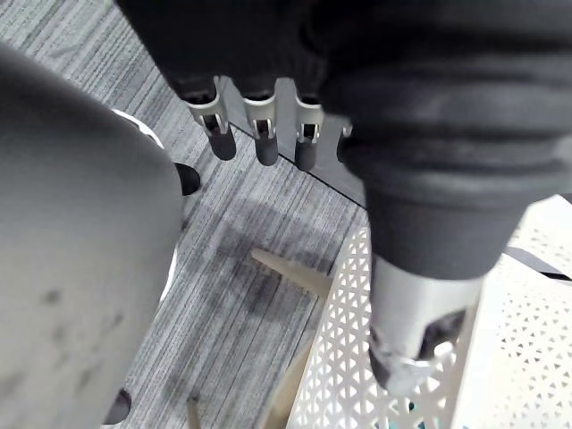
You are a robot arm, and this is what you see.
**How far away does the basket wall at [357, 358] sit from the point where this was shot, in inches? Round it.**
7 in

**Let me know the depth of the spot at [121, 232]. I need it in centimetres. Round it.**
8 cm

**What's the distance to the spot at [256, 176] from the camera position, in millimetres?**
603 mm

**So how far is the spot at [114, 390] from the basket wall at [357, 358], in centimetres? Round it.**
14 cm

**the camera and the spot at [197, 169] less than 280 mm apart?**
No

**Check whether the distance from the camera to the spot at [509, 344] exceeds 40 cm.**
No

